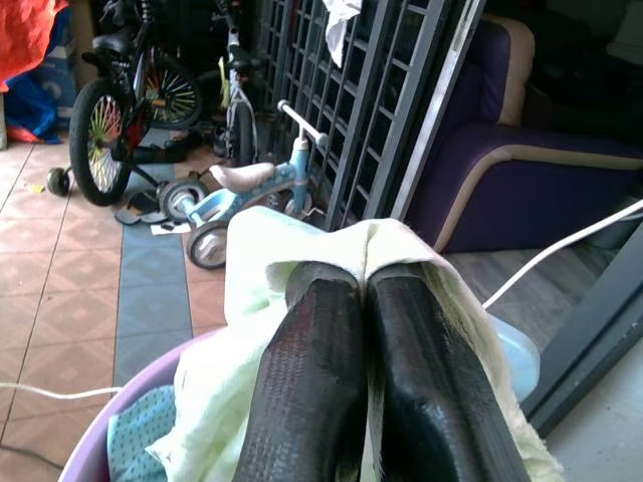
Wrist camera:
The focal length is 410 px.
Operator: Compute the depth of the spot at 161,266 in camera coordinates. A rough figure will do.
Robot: 1245 mm
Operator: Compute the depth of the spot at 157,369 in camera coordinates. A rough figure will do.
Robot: 337 mm
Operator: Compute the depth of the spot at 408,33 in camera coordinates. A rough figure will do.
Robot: 1116 mm
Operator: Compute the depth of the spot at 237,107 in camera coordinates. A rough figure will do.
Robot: 1503 mm
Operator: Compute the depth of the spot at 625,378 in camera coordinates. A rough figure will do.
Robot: 631 mm
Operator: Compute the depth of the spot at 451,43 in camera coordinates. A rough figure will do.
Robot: 1068 mm
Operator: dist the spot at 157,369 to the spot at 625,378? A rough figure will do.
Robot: 685 mm
